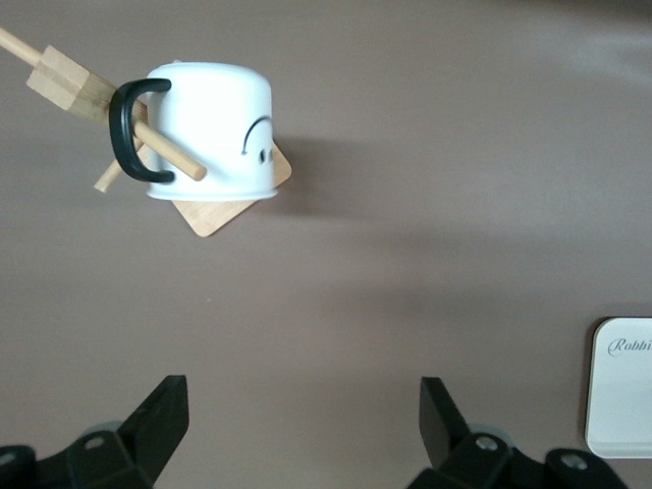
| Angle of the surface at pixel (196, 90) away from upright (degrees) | 87 |
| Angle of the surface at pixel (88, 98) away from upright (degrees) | 8 |
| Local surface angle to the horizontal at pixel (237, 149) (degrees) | 28 |
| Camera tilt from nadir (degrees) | 5 |
